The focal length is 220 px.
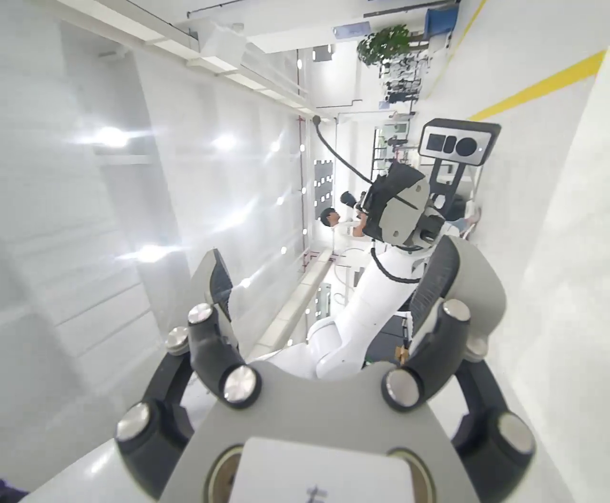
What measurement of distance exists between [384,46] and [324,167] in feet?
11.462

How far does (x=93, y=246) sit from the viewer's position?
325.6 cm

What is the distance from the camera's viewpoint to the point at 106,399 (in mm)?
3343

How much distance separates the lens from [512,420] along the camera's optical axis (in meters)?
0.059

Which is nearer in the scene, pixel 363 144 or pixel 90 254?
pixel 90 254

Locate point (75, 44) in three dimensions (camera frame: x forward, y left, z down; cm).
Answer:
(298.1, 353.6, -272.6)

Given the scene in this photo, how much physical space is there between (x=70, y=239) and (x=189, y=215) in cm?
155.8

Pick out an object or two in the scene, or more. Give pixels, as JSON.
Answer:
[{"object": "zip tie", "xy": [340, 159]}]

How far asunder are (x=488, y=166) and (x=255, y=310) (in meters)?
5.746

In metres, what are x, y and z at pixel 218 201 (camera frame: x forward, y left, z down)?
(4.665, 2.315, -0.738)

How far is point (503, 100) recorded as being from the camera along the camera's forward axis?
190.6 cm

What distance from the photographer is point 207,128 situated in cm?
438.7

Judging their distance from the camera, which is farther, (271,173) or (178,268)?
(271,173)

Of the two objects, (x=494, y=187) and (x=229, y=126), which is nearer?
(x=494, y=187)

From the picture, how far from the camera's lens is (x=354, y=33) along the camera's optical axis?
4171mm

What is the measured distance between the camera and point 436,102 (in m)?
4.409

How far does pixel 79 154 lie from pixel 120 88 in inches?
51.10

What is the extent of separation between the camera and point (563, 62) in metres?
1.268
